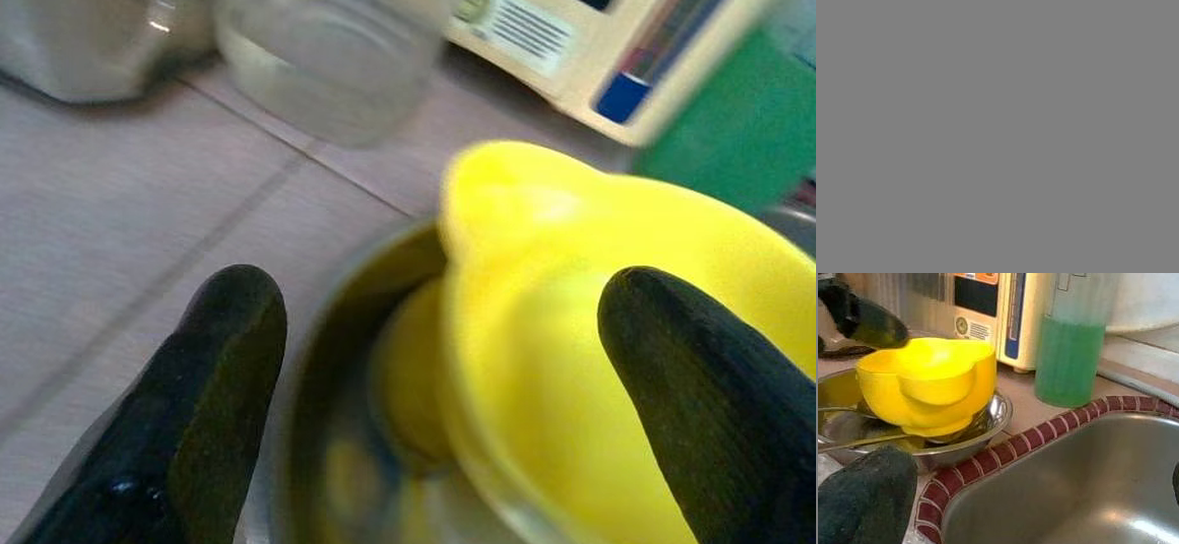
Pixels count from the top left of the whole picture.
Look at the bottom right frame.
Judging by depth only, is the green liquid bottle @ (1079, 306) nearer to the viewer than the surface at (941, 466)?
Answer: no
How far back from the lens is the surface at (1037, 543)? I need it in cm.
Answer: Around 40.1 centimetres.
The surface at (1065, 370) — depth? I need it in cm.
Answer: About 39.1 centimetres.
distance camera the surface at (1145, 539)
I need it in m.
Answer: Close to 0.448 metres.
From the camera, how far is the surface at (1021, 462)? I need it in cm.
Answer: Roughly 33.7 centimetres.
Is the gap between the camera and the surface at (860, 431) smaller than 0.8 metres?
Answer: yes
